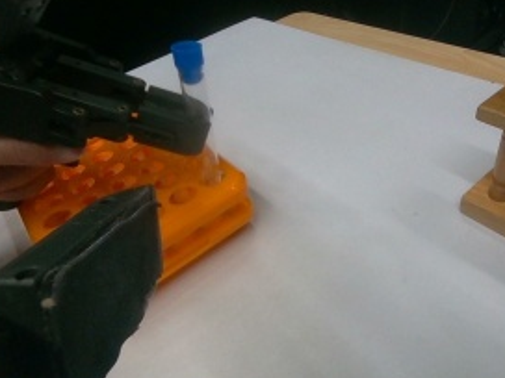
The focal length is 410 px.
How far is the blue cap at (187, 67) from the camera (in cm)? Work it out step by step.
Real size: about 2.2 cm
Edges: (187, 41), (187, 82)
Size in pixels = 82 - 41 = 41 px
Distance = focal length * real size / size in pixels = 410 * 2.2 / 41 = 22.0 cm
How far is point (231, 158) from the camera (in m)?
0.364
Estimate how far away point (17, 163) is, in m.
0.211
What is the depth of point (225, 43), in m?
0.578
